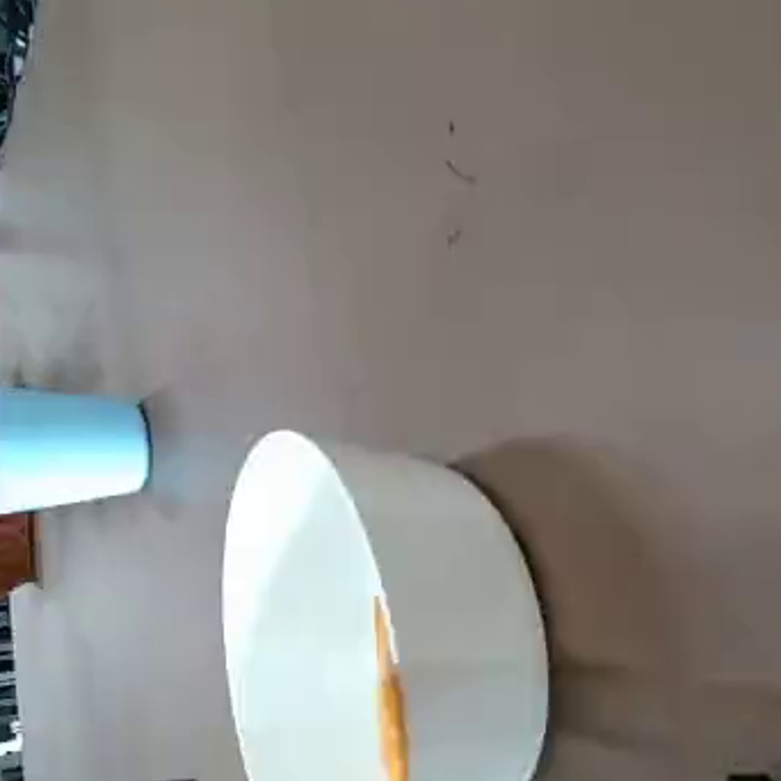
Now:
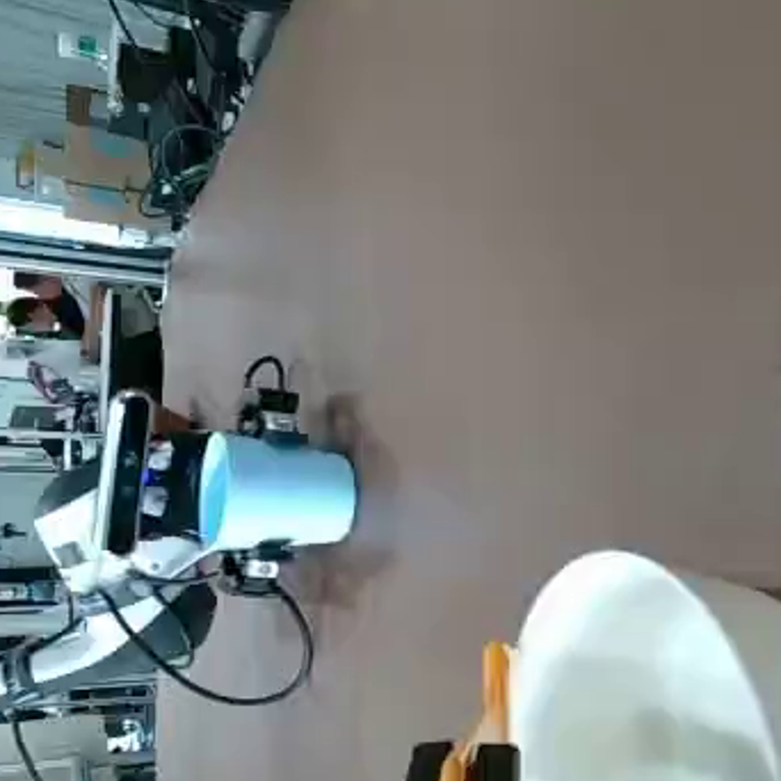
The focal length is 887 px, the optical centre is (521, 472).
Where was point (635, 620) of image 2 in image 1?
[326, 508]
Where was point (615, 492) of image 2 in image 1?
[337, 394]
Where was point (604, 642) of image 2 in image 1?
[304, 537]
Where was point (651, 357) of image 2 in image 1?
[354, 251]
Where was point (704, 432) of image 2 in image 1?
[396, 319]
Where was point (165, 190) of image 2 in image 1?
out of view
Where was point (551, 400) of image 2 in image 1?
[284, 311]
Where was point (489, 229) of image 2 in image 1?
[227, 143]
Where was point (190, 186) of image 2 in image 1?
out of view
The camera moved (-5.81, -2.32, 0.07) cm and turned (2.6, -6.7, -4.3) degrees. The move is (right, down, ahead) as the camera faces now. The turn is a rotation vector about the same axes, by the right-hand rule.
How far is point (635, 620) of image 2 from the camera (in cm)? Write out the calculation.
Match in image 1: (326, 508)
Lens distortion: small
Corrected for the turn = (326, 508) rotated by (-2.6, 6.7, 4.3) degrees = (428, 537)
Disparity in x = 428 - 635 = -207 px
Pixels from centre = 428 - 521 = -93 px
Depth = (focal length · move right - pixels from centre · move ahead) / disparity = (887 · (-5.81) - (-93) · 0.07) / (-207) = (-5153.47 - (-6.51)) / (-207) = -5146.96 / (-207) = 24.9 cm
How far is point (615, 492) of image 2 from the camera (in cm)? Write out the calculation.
Match in image 1: (337, 394)
Lens distortion: small
Corrected for the turn = (337, 394) rotated by (-2.6, 6.7, 4.3) degrees = (448, 426)
Disparity in x = 448 - 615 = -167 px
Pixels from centre = 448 - 521 = -73 px
Depth = (focal length · move right - pixels from centre · move ahead) / disparity = (887 · (-5.81) - (-73) · 0.07) / (-167) = (-5153.47 - (-5.11)) / (-167) = -5148.36 / (-167) = 30.8 cm
